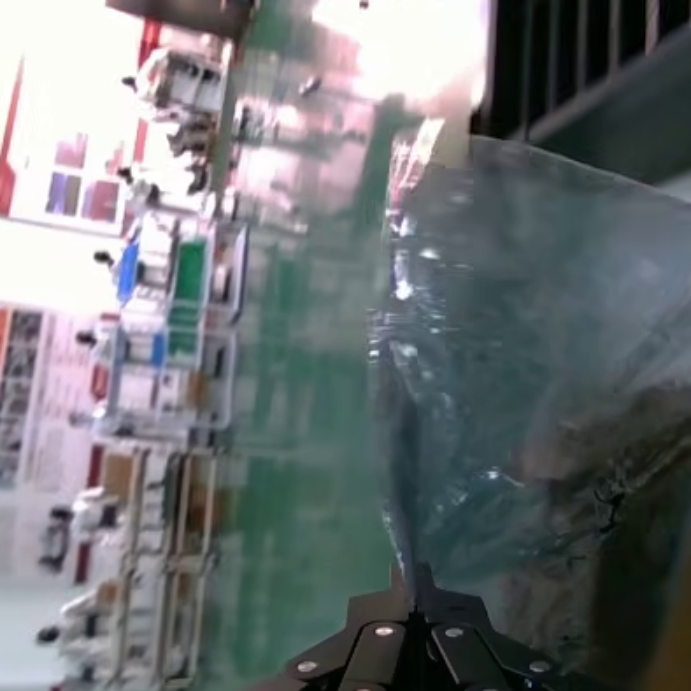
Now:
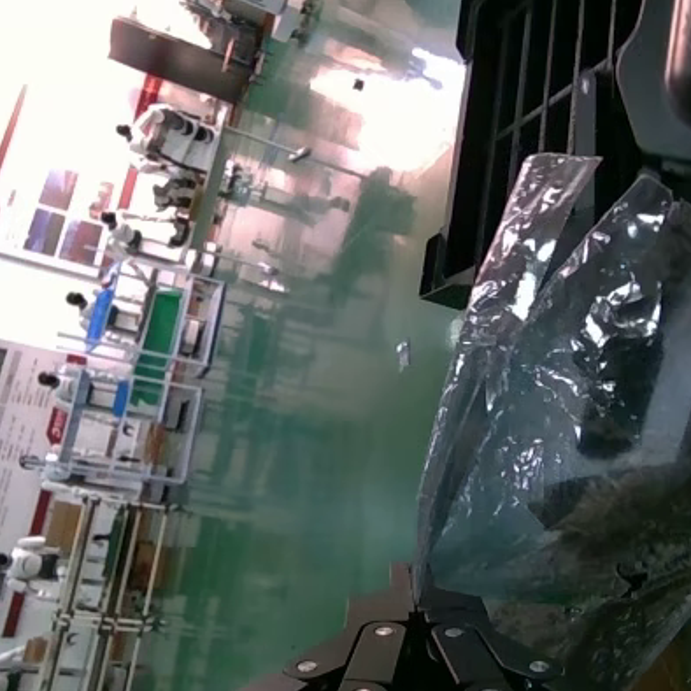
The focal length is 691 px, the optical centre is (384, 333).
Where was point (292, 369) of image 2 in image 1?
[322, 307]
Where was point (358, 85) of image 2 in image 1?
[363, 5]
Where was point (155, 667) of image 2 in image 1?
[220, 601]
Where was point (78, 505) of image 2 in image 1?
[129, 457]
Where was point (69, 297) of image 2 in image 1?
[96, 256]
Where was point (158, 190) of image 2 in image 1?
[171, 137]
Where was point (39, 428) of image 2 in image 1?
[83, 387]
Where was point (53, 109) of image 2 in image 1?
[56, 68]
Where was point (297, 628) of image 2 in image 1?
[353, 552]
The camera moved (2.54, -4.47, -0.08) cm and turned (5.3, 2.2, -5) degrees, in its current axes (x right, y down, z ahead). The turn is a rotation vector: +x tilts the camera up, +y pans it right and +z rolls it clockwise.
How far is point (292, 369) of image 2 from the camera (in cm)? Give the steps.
Same point in image 1: (322, 307)
Lens distortion: small
Corrected for the turn = (322, 307) rotated by (-5.3, -2.2, 5) degrees = (295, 364)
Parallax in y = 364 - 369 = -5 px, too small to triangulate
Estimated depth: about 420.6 cm
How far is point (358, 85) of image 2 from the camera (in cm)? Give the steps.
Same point in image 1: (363, 5)
Lens distortion: small
Corrected for the turn = (363, 5) rotated by (-5.3, -2.2, 5) degrees = (363, 78)
Parallax in y = 78 - 85 = -7 px, too small to triangulate
Estimated depth: about 423.6 cm
